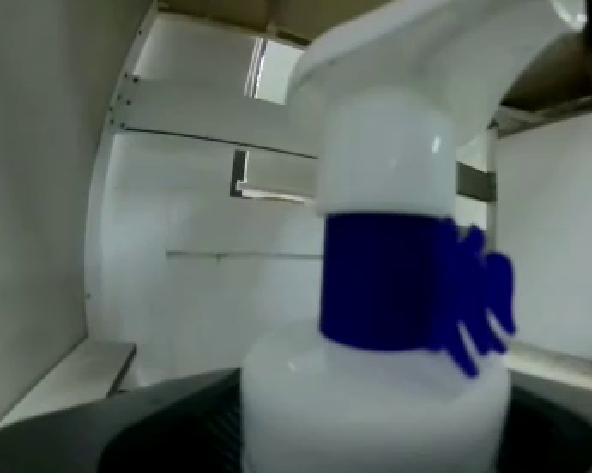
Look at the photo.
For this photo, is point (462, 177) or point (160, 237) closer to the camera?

Point (160, 237).

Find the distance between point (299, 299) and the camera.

Roughly 47.6cm.

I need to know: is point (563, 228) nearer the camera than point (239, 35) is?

Yes.

